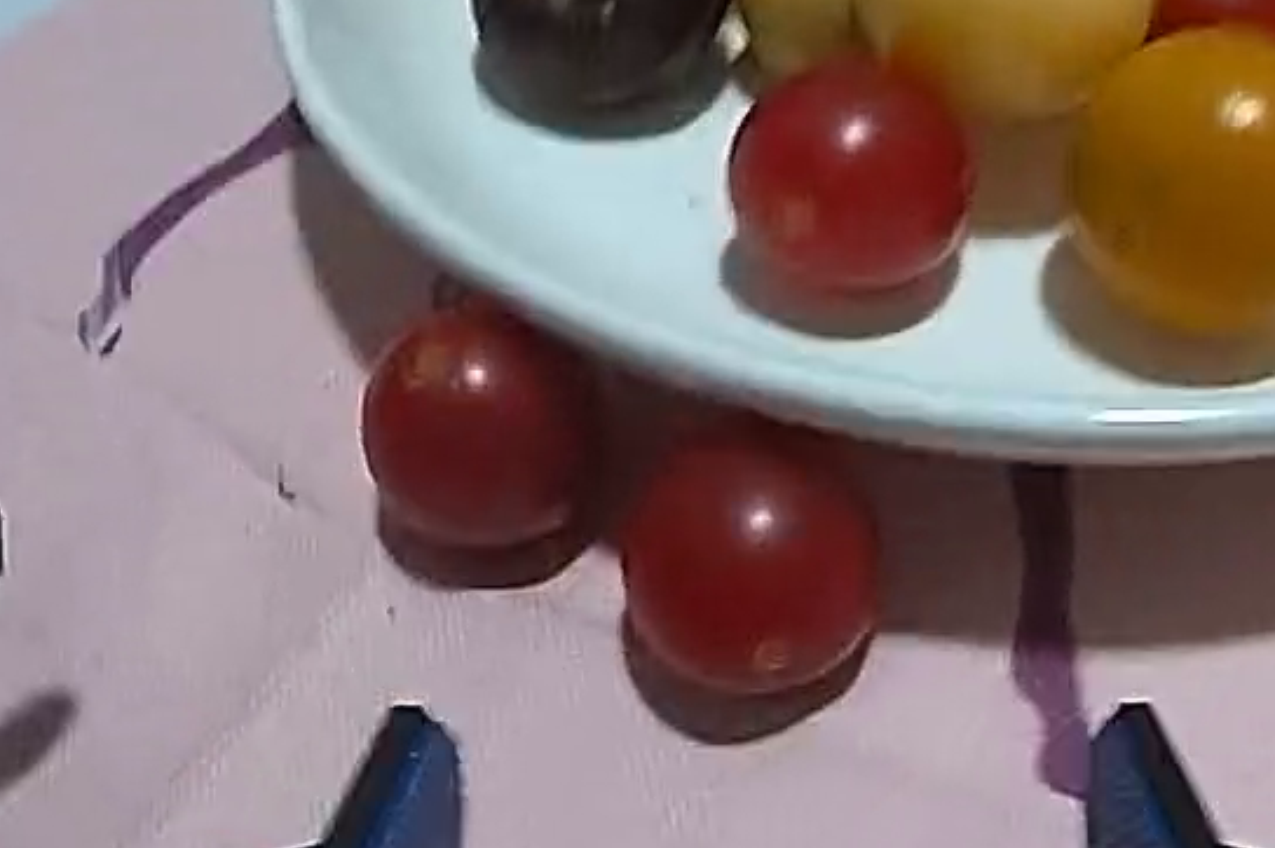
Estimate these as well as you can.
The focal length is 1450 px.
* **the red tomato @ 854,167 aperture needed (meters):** 0.03
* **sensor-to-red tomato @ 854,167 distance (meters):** 0.17
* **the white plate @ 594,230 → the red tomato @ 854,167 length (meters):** 0.05
